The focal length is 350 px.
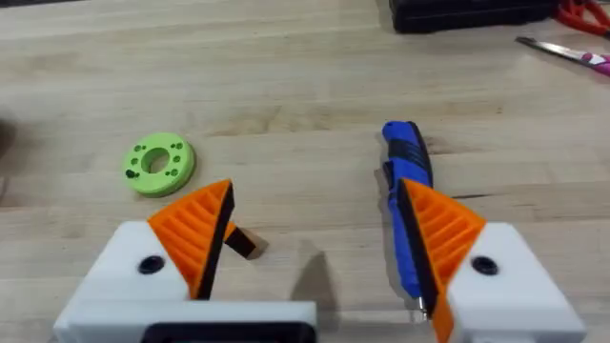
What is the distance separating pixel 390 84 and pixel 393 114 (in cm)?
5.2

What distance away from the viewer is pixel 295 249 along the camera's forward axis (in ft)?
1.32

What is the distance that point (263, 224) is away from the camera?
0.42 metres

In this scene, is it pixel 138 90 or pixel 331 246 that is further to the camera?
pixel 138 90

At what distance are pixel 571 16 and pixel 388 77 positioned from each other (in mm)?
275

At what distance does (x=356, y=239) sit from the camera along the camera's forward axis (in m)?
0.40

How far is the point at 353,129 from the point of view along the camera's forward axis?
0.47m

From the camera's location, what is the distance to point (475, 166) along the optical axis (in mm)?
427

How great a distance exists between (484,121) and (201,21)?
0.47m

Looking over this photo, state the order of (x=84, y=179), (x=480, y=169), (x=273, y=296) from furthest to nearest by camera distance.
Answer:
(x=84, y=179), (x=480, y=169), (x=273, y=296)

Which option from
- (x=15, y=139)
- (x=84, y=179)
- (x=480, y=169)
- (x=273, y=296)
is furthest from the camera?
(x=15, y=139)

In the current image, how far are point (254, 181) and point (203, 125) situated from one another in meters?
0.12

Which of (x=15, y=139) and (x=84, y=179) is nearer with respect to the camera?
(x=84, y=179)

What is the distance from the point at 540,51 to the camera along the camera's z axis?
493 mm

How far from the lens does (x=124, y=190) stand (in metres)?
0.46

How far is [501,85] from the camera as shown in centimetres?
47.4

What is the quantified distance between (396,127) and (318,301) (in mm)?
221

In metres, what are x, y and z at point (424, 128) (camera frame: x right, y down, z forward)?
(0.152, -0.050, 0.457)

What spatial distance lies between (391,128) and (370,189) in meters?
0.08

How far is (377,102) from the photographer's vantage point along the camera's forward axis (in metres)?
0.48

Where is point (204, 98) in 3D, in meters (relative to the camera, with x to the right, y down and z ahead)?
(-0.154, -0.100, 0.515)

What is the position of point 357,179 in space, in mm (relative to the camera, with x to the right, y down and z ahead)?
(61, 16, 435)

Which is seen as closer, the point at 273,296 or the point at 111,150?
the point at 273,296
